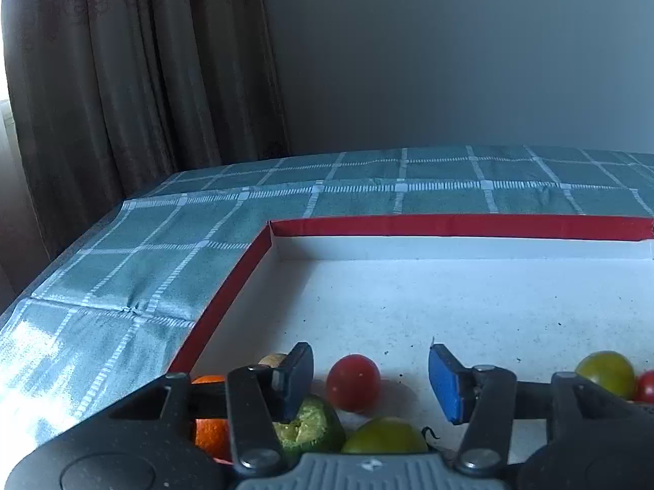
farther from camera (the orange at pixel 211,432 vs the red tomato at pixel 354,379) - the red tomato
the red tomato at pixel 354,379 width (real) - 24mm
